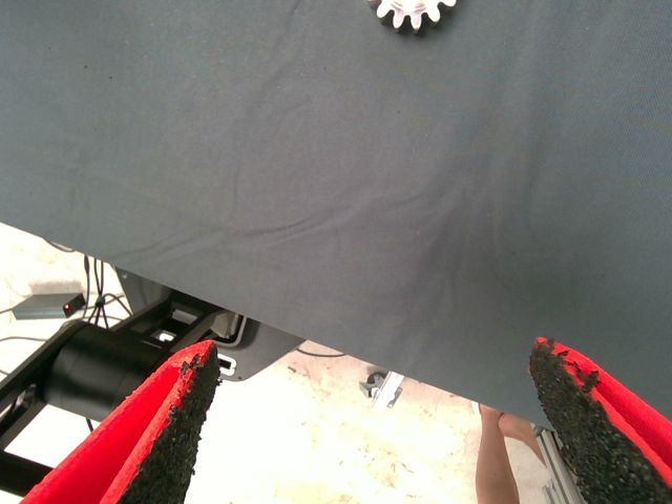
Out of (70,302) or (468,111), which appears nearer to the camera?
(468,111)

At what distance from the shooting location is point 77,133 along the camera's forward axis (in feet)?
0.89

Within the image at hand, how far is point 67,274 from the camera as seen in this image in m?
1.30

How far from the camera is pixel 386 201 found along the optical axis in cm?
27.5

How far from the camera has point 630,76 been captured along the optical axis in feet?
0.74

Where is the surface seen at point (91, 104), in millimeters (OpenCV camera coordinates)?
(-165, -93, 262)

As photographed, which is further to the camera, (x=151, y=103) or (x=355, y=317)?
(x=355, y=317)

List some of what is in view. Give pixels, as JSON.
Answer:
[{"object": "pale gear", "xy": [415, 12]}]

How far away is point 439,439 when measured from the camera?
4.883 feet

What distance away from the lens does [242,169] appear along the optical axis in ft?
0.90

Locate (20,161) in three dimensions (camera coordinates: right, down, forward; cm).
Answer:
(-22.5, -6.0, 27.9)

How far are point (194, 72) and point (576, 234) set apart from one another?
0.886 feet

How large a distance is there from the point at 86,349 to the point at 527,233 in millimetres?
559

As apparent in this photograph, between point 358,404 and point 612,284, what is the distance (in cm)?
130.9

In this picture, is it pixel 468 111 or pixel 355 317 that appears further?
pixel 355 317

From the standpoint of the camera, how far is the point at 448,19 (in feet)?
0.73

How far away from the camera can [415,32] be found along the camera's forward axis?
0.23 m

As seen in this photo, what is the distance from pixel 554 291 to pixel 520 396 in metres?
0.10
